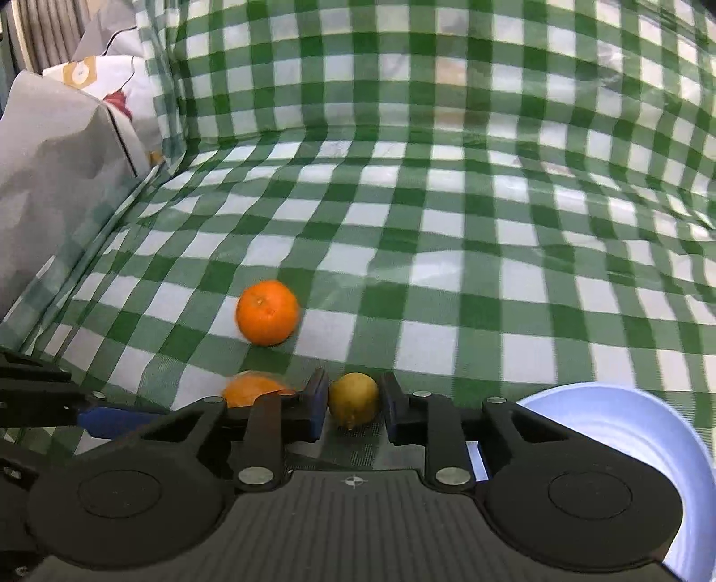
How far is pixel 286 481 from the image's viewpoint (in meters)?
0.054

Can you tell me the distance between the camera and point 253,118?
0.364 m

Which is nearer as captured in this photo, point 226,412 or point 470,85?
point 226,412

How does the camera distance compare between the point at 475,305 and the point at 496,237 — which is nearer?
the point at 475,305

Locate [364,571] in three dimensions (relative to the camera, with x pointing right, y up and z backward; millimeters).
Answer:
(1, -36, -34)

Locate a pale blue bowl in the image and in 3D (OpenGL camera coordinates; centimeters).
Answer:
[627,430], at (14.7, -7.1, -12.6)

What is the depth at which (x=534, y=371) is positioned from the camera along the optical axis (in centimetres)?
16.9

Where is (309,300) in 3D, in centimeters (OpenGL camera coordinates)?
(-3.0, -0.1, -21.7)

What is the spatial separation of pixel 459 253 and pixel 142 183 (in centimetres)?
36.6

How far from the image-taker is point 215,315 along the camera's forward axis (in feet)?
0.707

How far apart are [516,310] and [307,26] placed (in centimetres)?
35.9

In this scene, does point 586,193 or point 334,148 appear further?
point 334,148

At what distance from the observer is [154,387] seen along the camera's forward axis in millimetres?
180

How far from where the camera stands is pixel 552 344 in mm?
177

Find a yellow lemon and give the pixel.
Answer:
[353, 399]

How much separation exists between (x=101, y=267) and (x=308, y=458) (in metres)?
0.266

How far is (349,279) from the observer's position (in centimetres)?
22.3

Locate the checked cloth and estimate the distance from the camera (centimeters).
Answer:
(447, 223), 25.6 centimeters

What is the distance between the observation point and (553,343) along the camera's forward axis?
178 mm

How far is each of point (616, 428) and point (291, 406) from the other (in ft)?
0.547
